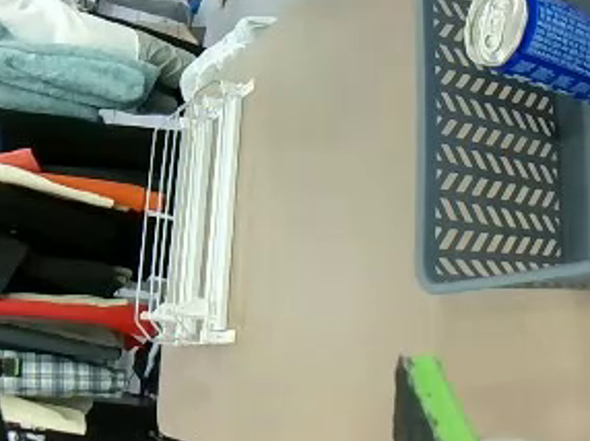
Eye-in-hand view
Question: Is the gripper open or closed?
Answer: It can't be told, because only a green and black part that may be one finger is in view.

Question: Determine whether the spot at x=194, y=219 is positioned at a distance of less than 70 centimeters from the camera. Answer in JSON.
Answer: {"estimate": false}

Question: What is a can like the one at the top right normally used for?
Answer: It is normally used to hold a drink.

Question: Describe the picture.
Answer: A tan table holds a white wire rack and a grey plastic basket with a blue can at it, with clothes and fabrics piled to the left and a green and black piece at the bottom edge.

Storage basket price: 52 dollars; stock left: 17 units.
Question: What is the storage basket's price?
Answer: The storage basket's price is 52 dollars.

